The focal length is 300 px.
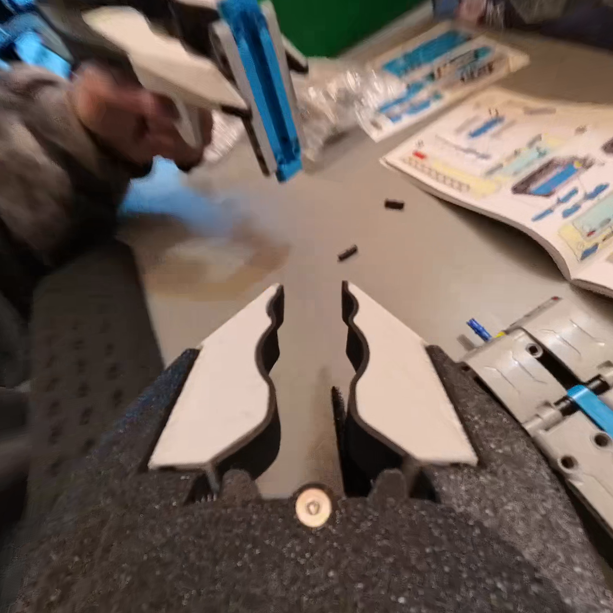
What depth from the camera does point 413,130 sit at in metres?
0.288

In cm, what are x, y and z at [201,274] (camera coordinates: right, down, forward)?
(-9.3, -2.7, 27.2)

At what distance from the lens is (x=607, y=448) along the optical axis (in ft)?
0.364

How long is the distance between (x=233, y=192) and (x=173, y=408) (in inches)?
11.27

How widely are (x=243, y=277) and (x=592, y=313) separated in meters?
0.239

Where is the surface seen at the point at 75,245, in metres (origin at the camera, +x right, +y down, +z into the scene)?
(-0.238, -0.062, 0.322)

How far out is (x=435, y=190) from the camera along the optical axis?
239 mm

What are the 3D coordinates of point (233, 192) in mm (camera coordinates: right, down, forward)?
(-75, -117, 319)

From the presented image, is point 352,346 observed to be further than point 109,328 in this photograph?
No

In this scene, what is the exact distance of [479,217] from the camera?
0.221 m

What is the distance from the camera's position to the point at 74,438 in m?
0.200

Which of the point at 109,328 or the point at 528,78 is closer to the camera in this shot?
the point at 109,328

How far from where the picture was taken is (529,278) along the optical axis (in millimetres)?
188

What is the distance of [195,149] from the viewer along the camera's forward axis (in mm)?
264

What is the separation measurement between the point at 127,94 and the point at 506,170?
0.269 meters

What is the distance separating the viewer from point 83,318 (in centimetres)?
25.5

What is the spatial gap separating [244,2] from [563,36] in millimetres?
329

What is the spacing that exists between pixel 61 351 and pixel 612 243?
39.3 centimetres

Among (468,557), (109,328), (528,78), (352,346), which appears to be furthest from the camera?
(528,78)

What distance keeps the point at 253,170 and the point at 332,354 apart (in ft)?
0.753

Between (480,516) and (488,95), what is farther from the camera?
(488,95)

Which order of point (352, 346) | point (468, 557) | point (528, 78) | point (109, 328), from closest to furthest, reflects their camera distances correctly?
point (468, 557) < point (352, 346) < point (109, 328) < point (528, 78)

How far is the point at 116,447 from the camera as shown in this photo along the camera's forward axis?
0.066 m
